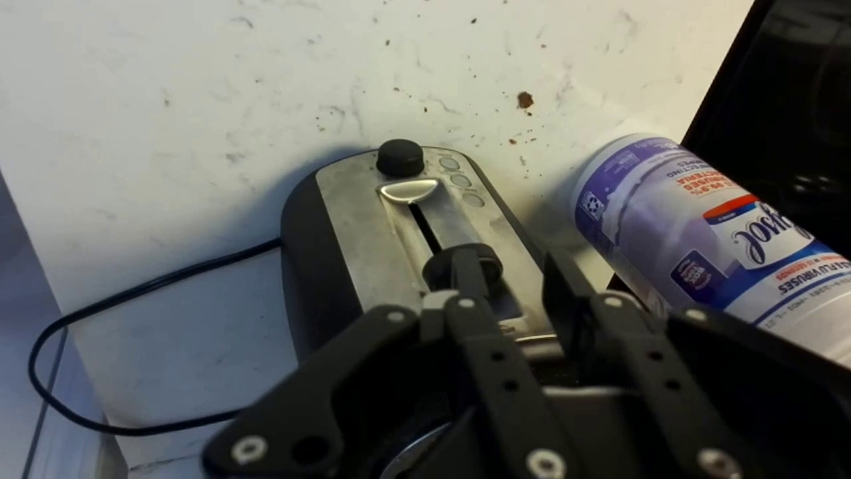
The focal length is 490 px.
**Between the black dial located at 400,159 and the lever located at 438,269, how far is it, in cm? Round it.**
roughly 9 centimeters

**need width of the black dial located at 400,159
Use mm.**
roughly 28 millimeters

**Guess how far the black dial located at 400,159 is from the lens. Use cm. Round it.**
roughly 28 centimeters

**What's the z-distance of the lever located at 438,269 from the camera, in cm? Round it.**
roughly 23 centimeters

